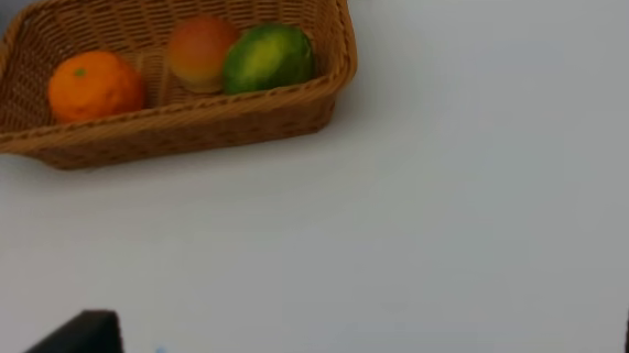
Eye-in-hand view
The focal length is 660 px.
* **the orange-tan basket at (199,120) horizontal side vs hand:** left
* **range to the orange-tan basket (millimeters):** 476
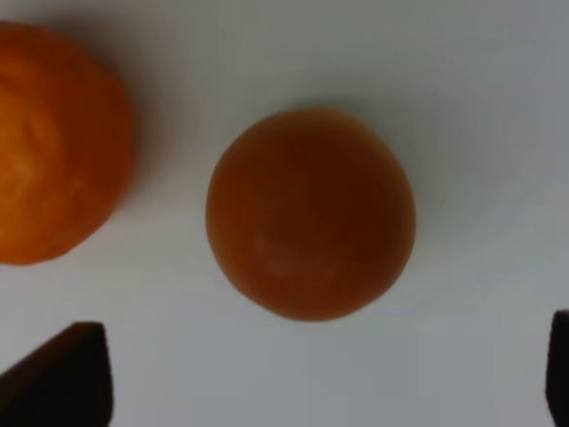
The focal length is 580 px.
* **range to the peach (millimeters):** 163
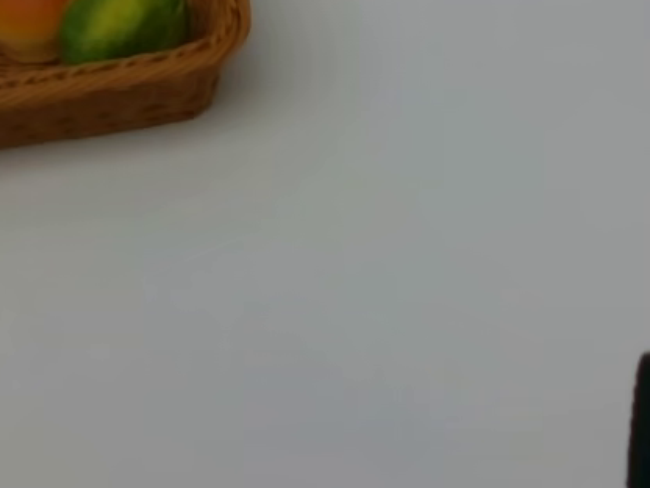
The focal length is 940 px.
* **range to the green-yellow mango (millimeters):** 502
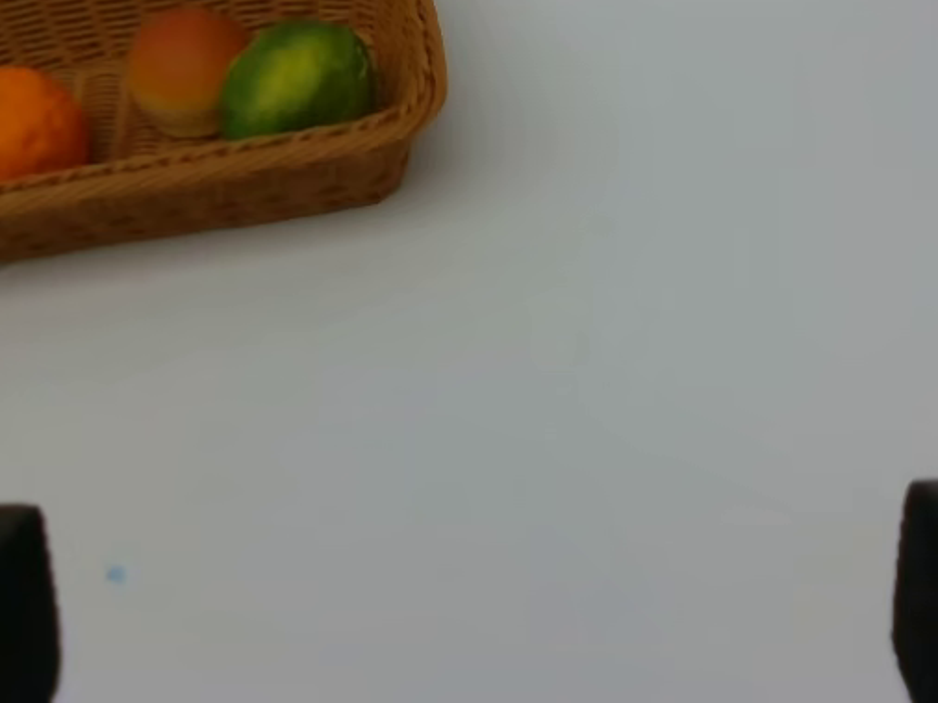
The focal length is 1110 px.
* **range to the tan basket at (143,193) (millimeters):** 479
